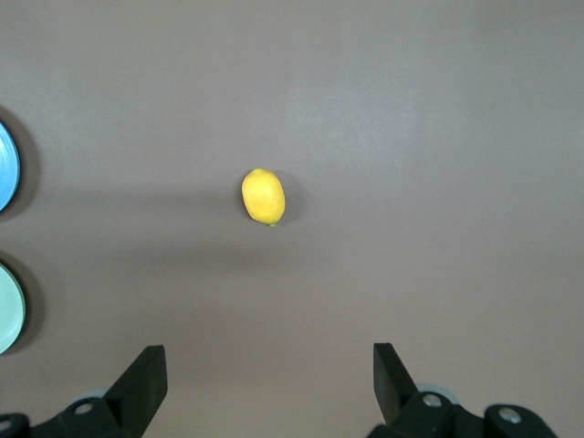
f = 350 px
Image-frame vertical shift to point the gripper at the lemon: up
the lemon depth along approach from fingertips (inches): 14.3
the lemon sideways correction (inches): 1.3 left
